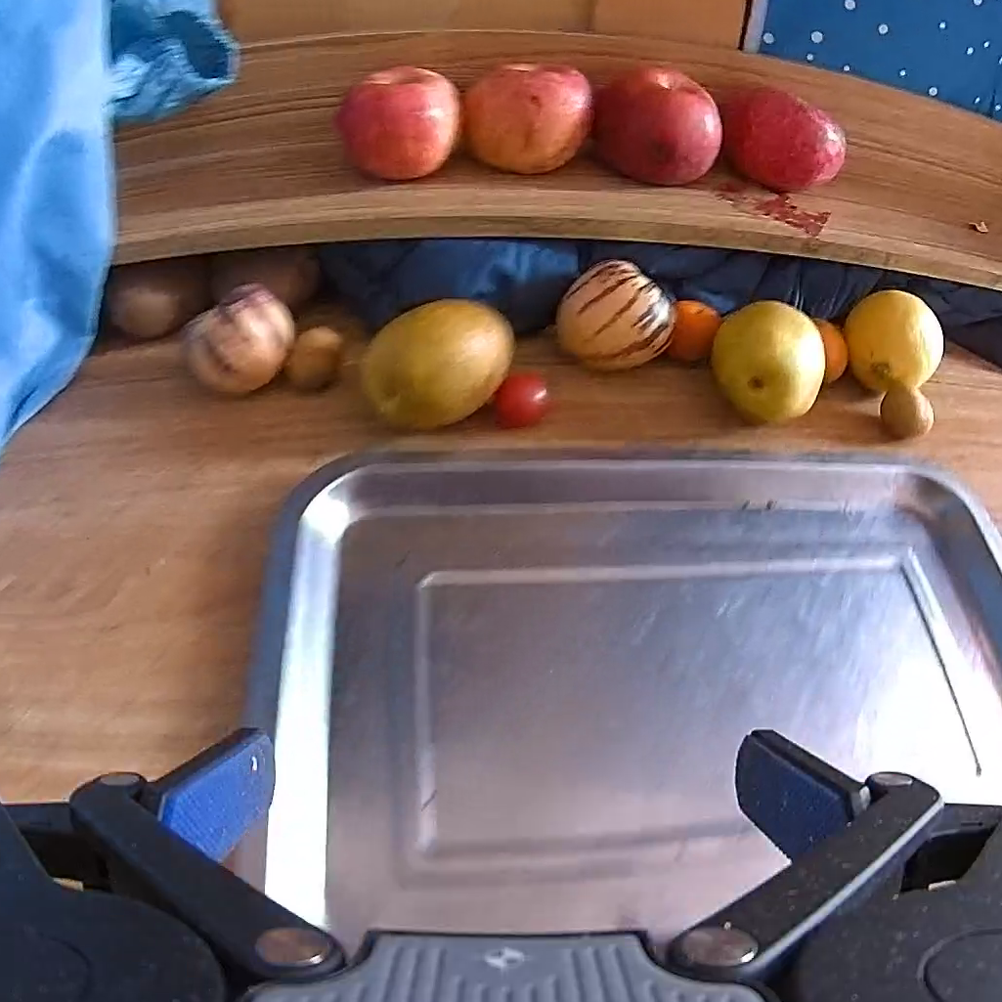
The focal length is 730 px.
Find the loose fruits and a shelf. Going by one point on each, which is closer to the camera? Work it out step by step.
Loose fruits: pixel (436, 363), depth: about 28.2 cm
Shelf: pixel (938, 206), depth: about 37.1 cm
Depths: 28.2 < 37.1
Closer: loose fruits
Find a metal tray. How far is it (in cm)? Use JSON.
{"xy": [343, 567], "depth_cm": 26.5}
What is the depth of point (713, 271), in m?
0.351
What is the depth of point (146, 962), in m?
0.053
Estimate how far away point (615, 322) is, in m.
0.310
